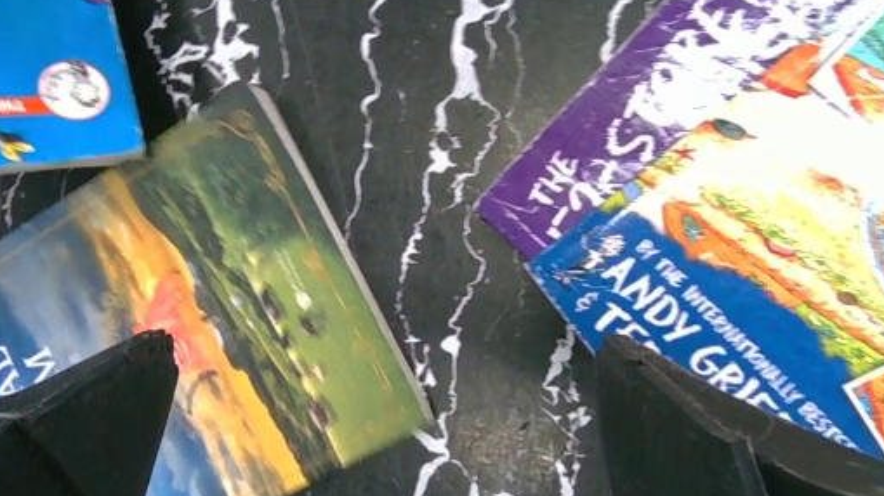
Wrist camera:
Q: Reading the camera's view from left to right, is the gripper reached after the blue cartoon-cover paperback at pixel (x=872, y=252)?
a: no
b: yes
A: a
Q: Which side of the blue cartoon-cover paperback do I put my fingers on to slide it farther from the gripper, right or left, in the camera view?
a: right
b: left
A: b
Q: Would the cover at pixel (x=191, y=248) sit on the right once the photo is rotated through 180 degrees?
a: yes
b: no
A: a
